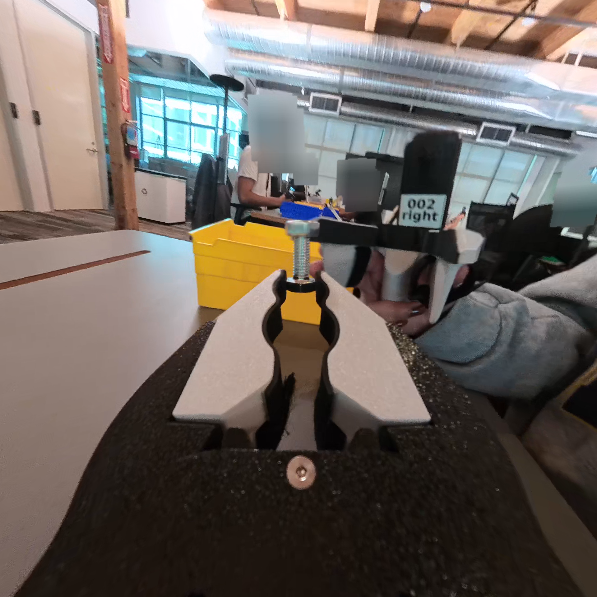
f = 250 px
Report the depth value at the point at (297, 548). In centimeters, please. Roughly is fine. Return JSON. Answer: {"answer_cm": 4}
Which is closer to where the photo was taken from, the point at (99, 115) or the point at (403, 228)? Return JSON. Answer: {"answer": "point at (403, 228)"}
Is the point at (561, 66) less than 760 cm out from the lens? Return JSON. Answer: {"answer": true}
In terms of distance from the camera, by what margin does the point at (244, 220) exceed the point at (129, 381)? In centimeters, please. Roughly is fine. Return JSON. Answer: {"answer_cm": 172}
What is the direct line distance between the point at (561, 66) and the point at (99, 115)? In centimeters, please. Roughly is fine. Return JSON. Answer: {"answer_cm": 658}
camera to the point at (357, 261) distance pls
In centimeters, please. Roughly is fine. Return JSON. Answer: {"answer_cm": 21}
